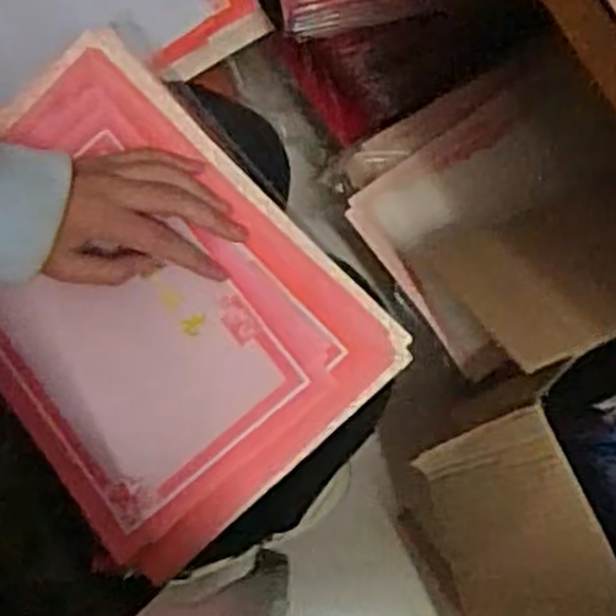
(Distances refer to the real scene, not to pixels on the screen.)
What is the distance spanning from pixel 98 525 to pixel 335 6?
0.416 meters

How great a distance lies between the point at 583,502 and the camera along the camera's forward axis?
0.600m

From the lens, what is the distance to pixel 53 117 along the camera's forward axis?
55.4 cm

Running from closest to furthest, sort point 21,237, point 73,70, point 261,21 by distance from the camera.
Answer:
point 21,237, point 73,70, point 261,21

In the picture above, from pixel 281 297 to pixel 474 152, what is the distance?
14.61 inches

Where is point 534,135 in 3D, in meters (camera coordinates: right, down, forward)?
(0.208, -0.159, 0.804)

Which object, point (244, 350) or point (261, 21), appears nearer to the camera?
point (244, 350)

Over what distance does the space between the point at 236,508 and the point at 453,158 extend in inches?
17.71

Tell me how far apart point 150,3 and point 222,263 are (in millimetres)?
370

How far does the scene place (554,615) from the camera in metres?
0.646

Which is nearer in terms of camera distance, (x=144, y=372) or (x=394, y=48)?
(x=144, y=372)

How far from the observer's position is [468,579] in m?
0.717

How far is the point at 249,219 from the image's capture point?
1.758ft

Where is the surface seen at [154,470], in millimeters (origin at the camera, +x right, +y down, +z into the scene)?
(-94, 99, 519)

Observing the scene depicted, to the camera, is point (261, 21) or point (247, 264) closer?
point (247, 264)

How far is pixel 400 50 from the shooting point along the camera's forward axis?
0.744 meters

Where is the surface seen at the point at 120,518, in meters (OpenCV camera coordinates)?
(-0.114, 0.128, 0.513)

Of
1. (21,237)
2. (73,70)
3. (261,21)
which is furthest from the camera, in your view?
(261,21)

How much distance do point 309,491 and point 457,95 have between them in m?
0.413

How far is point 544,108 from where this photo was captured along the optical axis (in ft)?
2.620

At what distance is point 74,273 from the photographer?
0.516 m

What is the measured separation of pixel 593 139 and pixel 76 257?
0.496 m

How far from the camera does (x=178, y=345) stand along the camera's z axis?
53.0 cm
